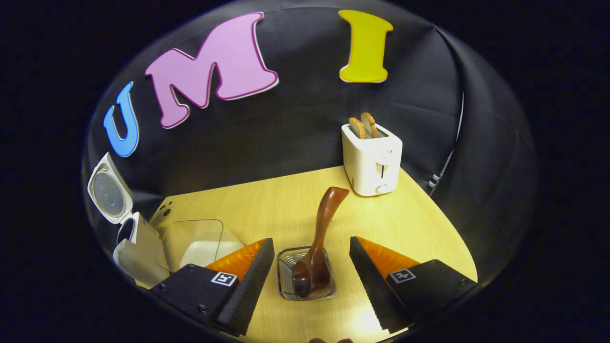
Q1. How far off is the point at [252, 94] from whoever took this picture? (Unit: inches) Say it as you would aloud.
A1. twelve inches

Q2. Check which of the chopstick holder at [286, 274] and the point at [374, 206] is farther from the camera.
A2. the point at [374, 206]

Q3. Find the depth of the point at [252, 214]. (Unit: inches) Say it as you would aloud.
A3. sixteen inches

